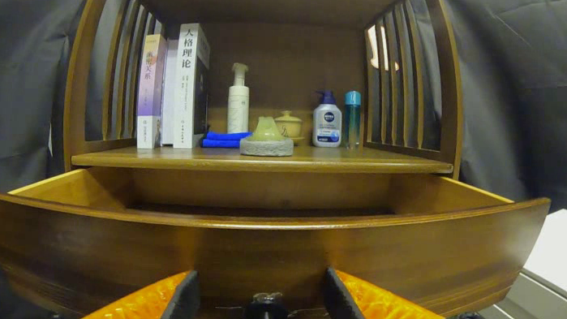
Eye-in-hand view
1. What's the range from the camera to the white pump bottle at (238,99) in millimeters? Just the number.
527
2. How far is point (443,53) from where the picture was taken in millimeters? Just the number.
325
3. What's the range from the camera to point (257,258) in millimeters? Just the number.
136
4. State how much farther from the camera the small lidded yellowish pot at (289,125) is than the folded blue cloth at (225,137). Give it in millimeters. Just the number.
77
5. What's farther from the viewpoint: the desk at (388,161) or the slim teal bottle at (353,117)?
slim teal bottle
